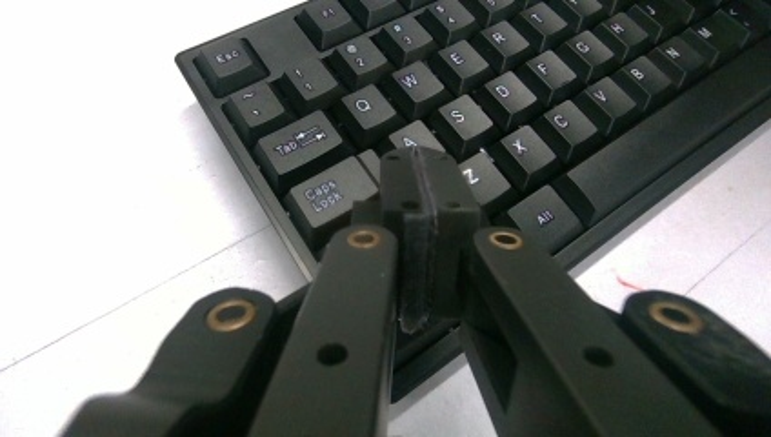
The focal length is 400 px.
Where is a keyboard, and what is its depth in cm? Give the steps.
Position in the image: (582, 97)
Endpoints: (222, 139), (739, 139)
Apparent size = 739 - 222 = 517 px
Real size ≈ 17.1 cm
Distance from the camera = focal length · real size / apparent size = 400 · 17.1 / 517 = 13.2 cm
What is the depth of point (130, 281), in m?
0.12
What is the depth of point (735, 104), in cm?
13.3
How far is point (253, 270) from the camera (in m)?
0.12
